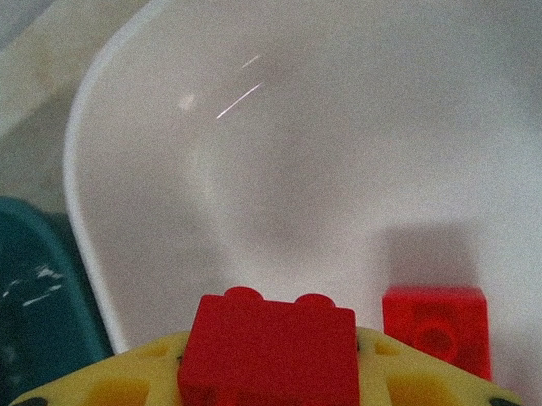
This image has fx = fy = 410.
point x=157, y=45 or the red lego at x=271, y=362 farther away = point x=157, y=45
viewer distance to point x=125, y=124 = 0.150m
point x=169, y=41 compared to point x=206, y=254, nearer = point x=169, y=41
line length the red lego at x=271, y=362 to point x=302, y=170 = 0.113m
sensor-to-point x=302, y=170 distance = 0.170m
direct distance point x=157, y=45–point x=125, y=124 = 0.033m
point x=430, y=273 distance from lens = 0.152m
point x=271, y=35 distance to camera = 0.150m
